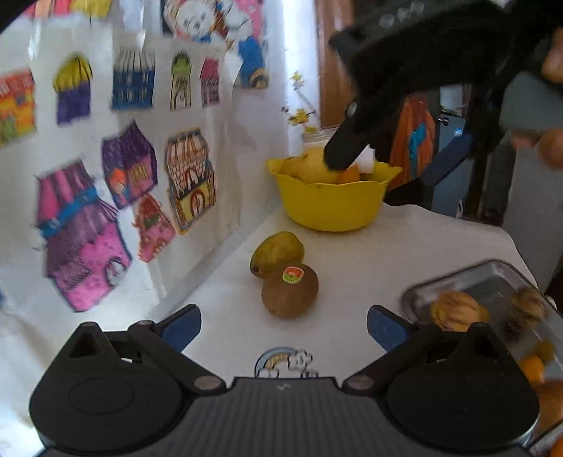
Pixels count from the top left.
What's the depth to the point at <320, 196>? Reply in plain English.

From where the picture was taken, the point at <320, 196> is about 13.8 inches away.

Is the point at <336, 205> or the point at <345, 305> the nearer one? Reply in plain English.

Of the point at <336, 205> and the point at <345, 305>, the shallower in depth is the point at <345, 305>.

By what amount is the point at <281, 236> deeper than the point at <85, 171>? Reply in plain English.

Compared with the point at <85, 171>, the point at <281, 236> is farther from the lens by 6.4 inches.

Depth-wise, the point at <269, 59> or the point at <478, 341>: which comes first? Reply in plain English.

Depth-wise, of the point at <269, 59> and the point at <478, 341>, the nearer is the point at <478, 341>.

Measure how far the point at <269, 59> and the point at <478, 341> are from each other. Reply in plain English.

From the point at <269, 59> to the point at <478, 341> it is 18.8 inches.

